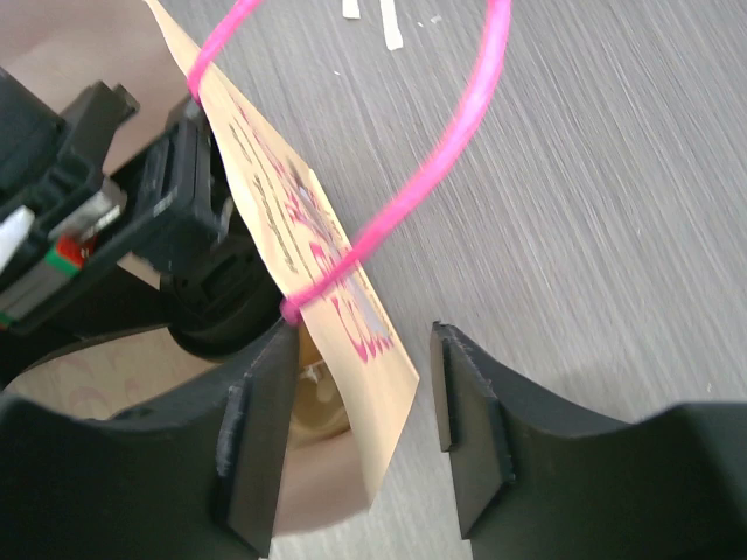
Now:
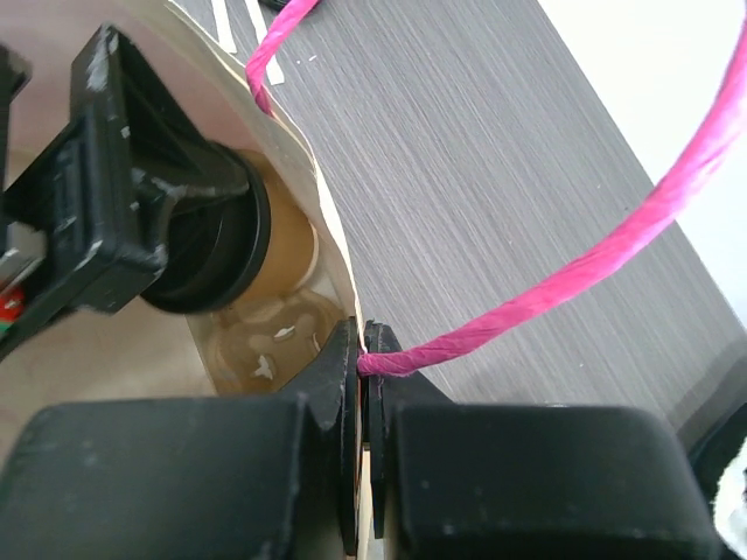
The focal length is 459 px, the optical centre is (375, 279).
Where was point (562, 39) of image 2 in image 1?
out of view
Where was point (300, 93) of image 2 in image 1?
[417, 58]
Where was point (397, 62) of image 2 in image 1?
[531, 19]
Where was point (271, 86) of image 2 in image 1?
[389, 52]
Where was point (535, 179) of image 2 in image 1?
[689, 157]
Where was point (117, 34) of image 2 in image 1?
moved
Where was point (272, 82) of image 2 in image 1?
[390, 47]
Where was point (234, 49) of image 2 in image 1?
[357, 14]
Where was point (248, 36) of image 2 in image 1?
[372, 0]
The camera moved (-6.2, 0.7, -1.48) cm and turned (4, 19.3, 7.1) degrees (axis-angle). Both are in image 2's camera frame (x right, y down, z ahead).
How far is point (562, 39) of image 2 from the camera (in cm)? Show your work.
Same point in image 1: out of view, so can't triangulate
Depth by eye ≈ 63.2 cm
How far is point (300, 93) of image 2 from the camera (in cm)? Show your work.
Same point in image 1: (417, 58)
Lens distortion: small
Without the rotation = (417, 58) rotated by (-4, -19.3, -7.1) degrees = (235, 95)
Shift in x = 235 - 300 = -65 px
Pixels from centre = 235 - 375 = -140 px
Depth = (focal length × move right - pixels from centre × move ahead) / shift = (459 × (-6.2) - (-140) × (-1.48)) / (-65) = (-2845.8 - 207.2) / (-65) = -3053 / (-65) = 47.0 cm
